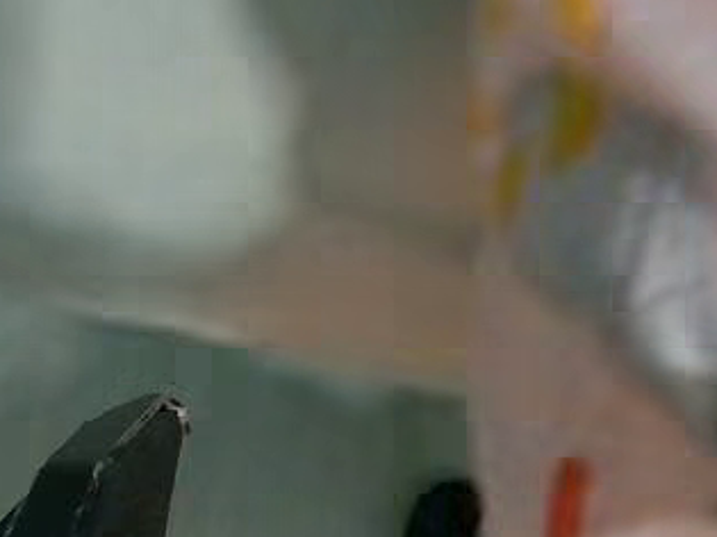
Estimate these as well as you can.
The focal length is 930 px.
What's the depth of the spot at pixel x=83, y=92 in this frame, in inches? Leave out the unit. 9.1
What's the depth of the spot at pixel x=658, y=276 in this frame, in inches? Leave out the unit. 4.3
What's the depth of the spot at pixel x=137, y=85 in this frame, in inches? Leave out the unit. 9.1
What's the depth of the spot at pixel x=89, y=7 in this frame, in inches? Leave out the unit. 9.2
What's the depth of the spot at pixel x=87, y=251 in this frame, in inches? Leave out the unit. 9.3
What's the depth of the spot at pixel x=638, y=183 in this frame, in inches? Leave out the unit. 4.4
